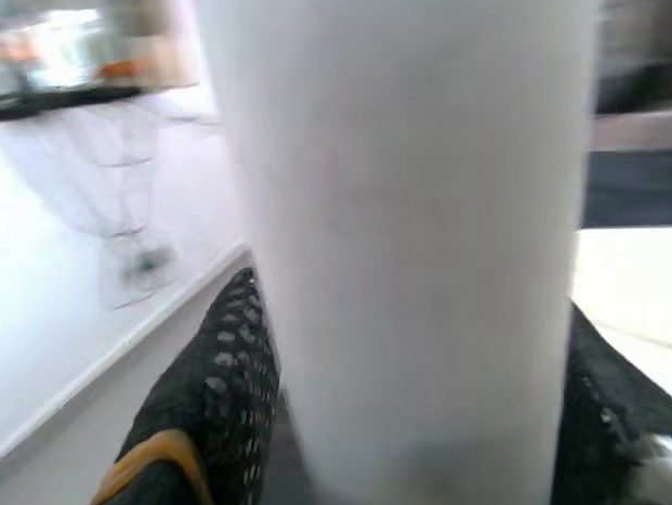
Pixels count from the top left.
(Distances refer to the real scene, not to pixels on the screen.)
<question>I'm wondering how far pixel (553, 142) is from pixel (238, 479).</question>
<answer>around 0.060m</answer>
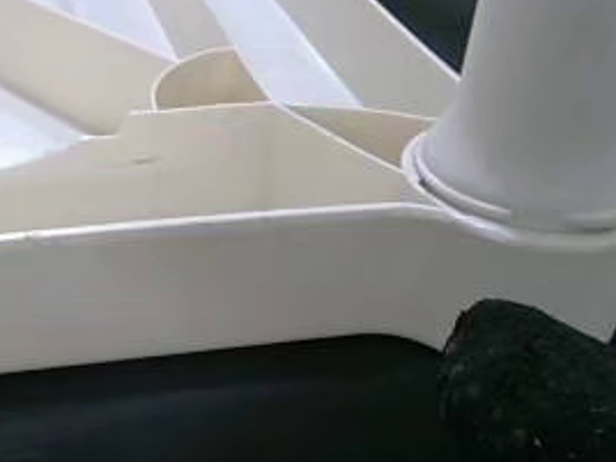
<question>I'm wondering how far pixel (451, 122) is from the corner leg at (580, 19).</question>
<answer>around 0.032m</answer>
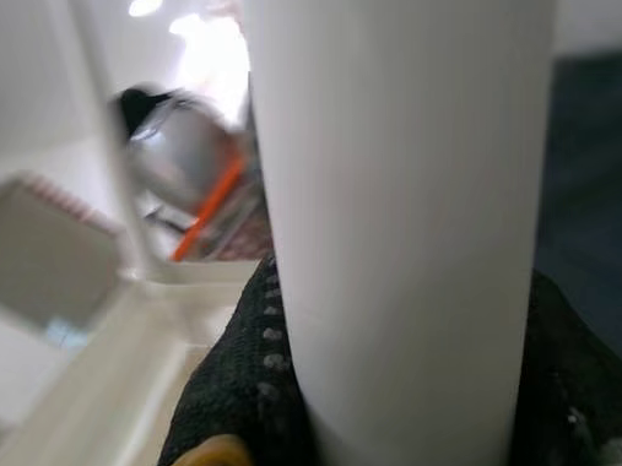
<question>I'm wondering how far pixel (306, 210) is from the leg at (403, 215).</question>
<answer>around 0.010m</answer>
